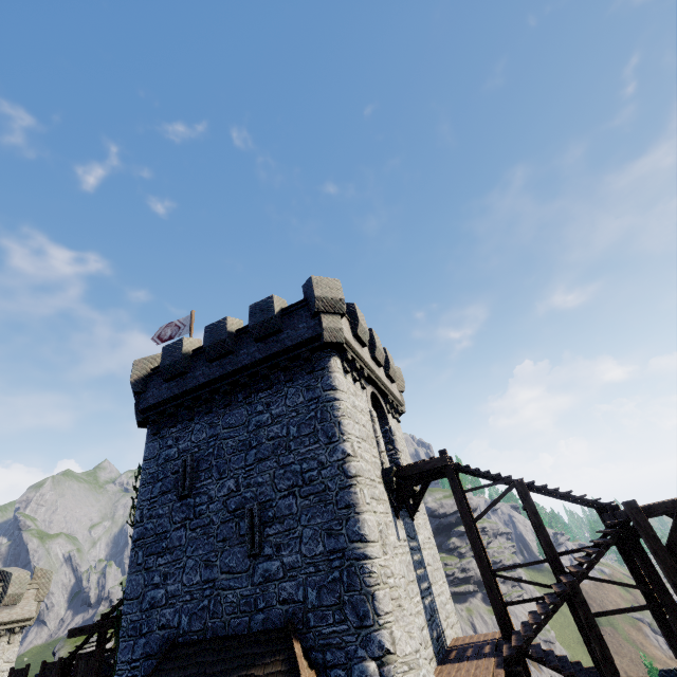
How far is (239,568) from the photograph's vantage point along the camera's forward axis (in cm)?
1101

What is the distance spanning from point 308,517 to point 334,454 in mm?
2098

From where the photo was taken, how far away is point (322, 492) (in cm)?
1103

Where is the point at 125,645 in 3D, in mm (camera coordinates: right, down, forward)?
(-7187, 10362, 11414)

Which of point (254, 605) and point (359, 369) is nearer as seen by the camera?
point (254, 605)

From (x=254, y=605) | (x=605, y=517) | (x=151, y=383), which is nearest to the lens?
(x=254, y=605)

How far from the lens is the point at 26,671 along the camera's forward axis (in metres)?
15.3

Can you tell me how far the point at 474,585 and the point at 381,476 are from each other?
88.8m

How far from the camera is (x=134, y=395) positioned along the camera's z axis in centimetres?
1633

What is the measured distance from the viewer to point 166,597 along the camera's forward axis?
1159 centimetres

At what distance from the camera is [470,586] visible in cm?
7706

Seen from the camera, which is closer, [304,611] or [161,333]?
[304,611]

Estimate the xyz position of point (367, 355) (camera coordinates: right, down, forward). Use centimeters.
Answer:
(146, 88, 1698)

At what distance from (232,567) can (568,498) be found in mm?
12601

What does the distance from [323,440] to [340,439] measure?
2.12 ft

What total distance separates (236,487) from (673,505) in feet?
43.8

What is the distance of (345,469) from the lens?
11.1 meters

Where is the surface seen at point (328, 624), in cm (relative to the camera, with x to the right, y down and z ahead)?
(-28, 785, 929)

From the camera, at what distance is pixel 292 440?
12352 millimetres

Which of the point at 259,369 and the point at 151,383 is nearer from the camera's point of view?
the point at 259,369

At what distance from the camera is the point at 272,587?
407 inches

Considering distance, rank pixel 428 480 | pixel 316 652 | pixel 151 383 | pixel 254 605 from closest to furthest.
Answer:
pixel 316 652 < pixel 254 605 < pixel 428 480 < pixel 151 383

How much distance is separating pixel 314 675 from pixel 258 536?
3.82 m
